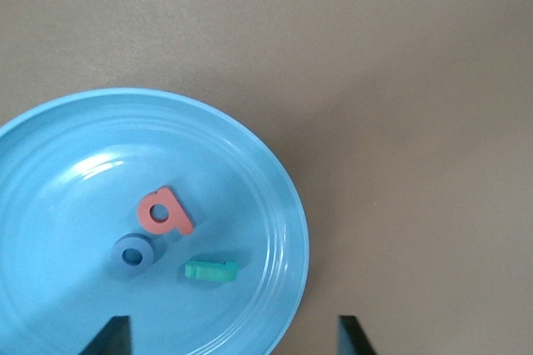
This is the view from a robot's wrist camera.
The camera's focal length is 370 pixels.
How far does the arm still need to advance before the fingertips are even with the blue plate at pixel (49, 192) in millimeters? A rough figure will do. Return JSON. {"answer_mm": 41}
Before grasping the blue plate at pixel (49, 192), what lateral and vertical alignment move is needed in millimeters? A rough figure will do. Return JSON. Positive means right and up. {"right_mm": -105, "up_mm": 56}
